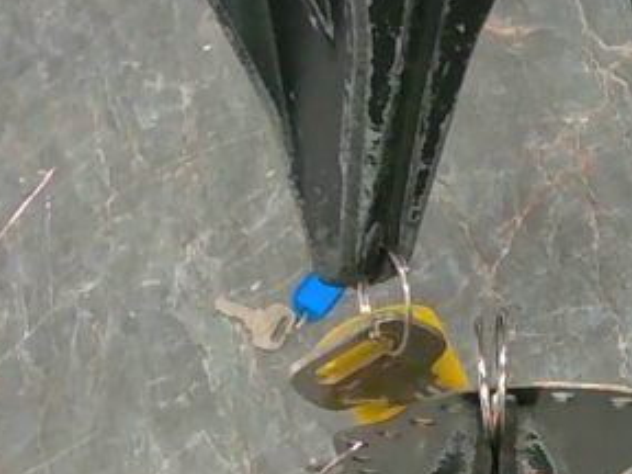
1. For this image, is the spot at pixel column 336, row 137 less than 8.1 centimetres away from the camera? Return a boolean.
False
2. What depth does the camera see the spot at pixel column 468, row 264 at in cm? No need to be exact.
47
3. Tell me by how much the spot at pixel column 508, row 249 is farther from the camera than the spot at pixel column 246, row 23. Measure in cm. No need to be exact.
31
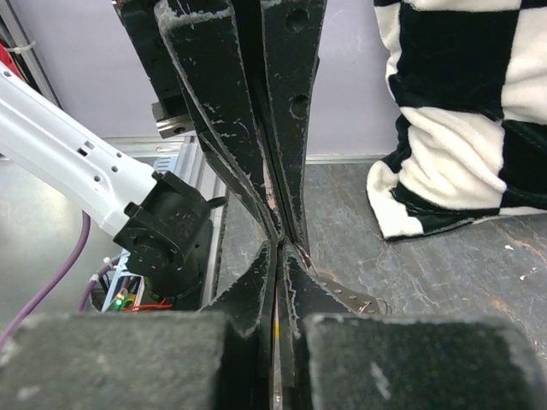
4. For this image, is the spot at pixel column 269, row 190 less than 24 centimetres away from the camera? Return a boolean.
True
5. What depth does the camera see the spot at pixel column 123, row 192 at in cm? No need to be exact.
34
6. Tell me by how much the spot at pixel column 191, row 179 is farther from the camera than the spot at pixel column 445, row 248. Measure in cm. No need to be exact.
11
